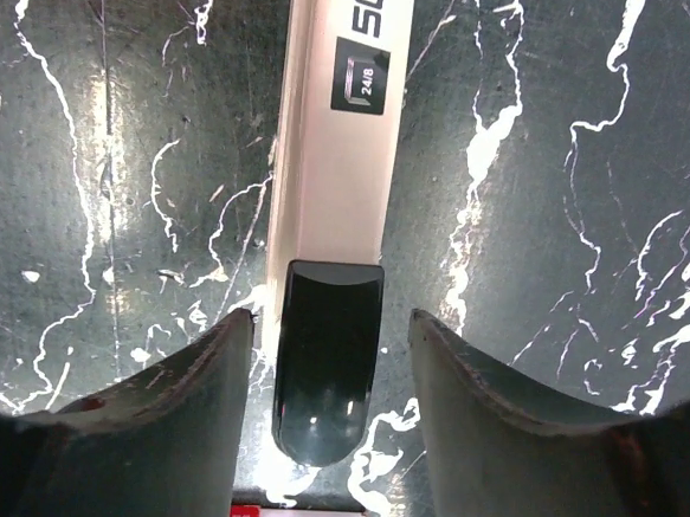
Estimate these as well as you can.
Find the depth of the stapler near x=334, y=150. [cm]
11.1 centimeters.
Range to the spot at pixel x=147, y=205? [cm]
15.8 centimeters.
How far do you reckon the spot at pixel x=381, y=411 is from the stapler near x=334, y=150? [cm]
13.9 centimeters.
Could you estimate how far the spot at pixel x=470, y=293 is from the camera? [cm]
18.8 centimeters.
